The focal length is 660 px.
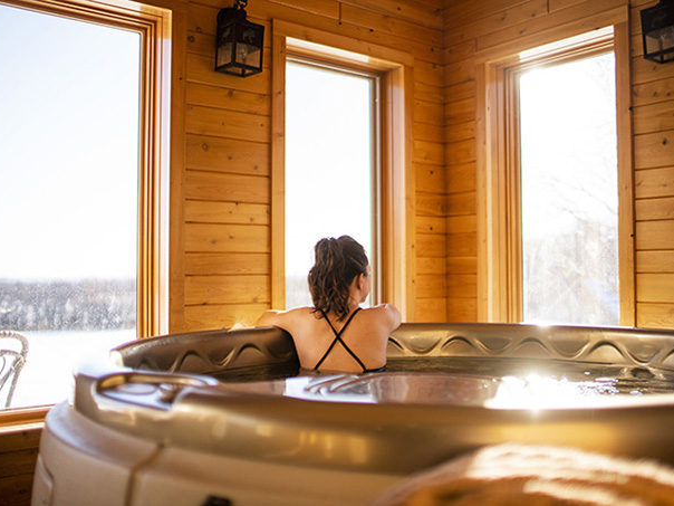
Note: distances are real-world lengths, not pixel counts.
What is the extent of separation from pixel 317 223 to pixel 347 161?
385 mm

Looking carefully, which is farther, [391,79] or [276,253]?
[391,79]

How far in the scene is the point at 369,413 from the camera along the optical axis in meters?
0.71

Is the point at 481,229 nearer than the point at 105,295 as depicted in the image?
No

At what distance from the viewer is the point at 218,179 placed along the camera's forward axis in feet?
8.85

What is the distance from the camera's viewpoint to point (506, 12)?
10.6ft

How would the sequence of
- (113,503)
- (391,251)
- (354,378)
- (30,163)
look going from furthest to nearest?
(391,251) → (30,163) → (354,378) → (113,503)

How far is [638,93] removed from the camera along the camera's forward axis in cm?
270

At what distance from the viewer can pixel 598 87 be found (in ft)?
9.79

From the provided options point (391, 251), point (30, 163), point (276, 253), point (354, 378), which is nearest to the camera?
point (354, 378)

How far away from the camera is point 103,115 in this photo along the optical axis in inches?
101

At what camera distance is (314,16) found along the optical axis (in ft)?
9.93

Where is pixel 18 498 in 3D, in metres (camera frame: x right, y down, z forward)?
(-1.00, 0.77, 2.10)

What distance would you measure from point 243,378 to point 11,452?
770 mm

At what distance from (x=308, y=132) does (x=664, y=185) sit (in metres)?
1.57

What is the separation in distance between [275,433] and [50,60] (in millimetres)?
2139

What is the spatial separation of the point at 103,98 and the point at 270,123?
683 mm

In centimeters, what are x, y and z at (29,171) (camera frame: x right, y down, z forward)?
(-108, -29, 235)

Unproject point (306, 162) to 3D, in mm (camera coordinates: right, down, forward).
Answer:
(-146, -431, 3169)

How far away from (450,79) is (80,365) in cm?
285

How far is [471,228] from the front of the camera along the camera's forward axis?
3.37m

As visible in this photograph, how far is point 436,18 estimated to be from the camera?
3.53 meters
